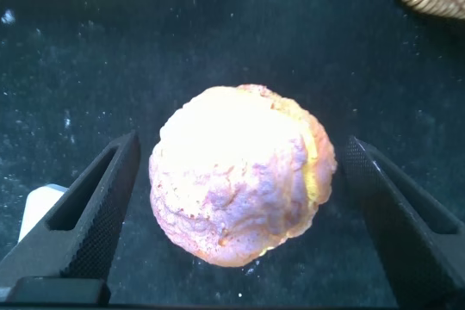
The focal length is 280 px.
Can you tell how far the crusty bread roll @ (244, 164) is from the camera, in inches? I'd say 3.4 inches.
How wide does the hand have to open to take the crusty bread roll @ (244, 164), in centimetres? Around 7.2 centimetres across.
